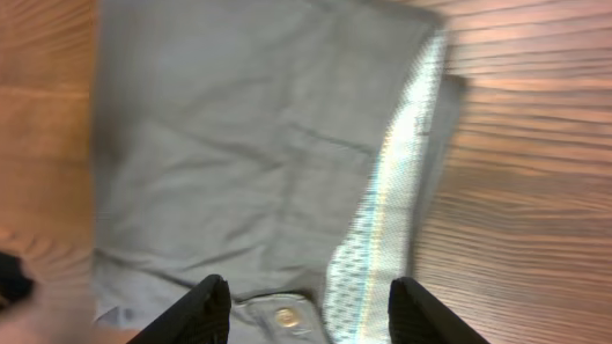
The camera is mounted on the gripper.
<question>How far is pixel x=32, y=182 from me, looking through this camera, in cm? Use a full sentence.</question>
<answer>The image puts pixel x=32, y=182 at a depth of 40.0 centimeters.</answer>
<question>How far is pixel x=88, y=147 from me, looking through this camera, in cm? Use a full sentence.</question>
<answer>The image puts pixel x=88, y=147 at a depth of 35.8 centimeters.</answer>
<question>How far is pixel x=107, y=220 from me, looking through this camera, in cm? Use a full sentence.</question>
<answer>The image puts pixel x=107, y=220 at a depth of 35.5 centimeters.</answer>
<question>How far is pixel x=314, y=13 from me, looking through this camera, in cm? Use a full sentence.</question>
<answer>The image puts pixel x=314, y=13 at a depth of 25.1 centimeters.</answer>
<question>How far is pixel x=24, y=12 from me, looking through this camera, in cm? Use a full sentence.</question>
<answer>The image puts pixel x=24, y=12 at a depth of 36.5 centimeters.</answer>
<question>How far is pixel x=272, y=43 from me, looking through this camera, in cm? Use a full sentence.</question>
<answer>The image puts pixel x=272, y=43 at a depth of 26.7 centimeters.</answer>
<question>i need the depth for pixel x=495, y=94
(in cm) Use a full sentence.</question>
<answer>The estimated depth of pixel x=495, y=94 from the camera is 21.7 centimeters.</answer>
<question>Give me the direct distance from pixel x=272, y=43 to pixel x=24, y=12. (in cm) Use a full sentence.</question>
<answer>Pixel x=272, y=43 and pixel x=24, y=12 sit about 28.2 centimeters from each other.</answer>
